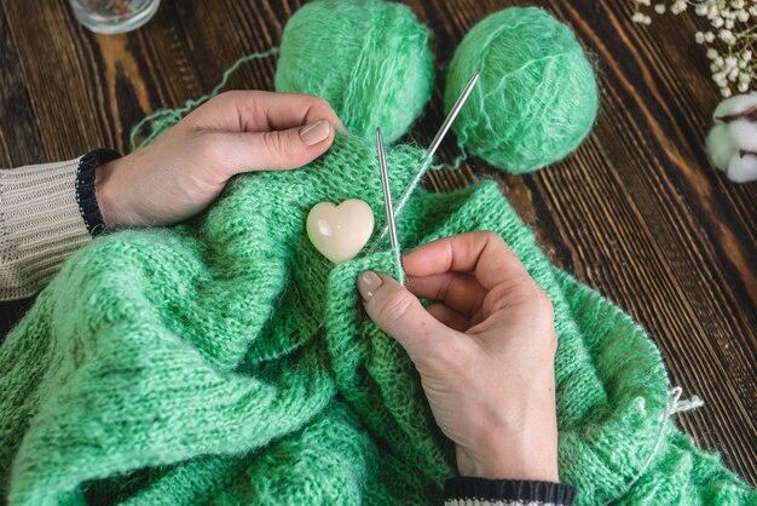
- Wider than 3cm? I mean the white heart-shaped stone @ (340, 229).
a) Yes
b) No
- a
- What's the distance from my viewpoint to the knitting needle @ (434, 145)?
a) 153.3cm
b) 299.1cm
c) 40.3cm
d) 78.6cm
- d
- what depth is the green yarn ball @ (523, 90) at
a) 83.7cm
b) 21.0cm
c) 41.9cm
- a
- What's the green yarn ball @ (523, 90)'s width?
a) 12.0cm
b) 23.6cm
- a
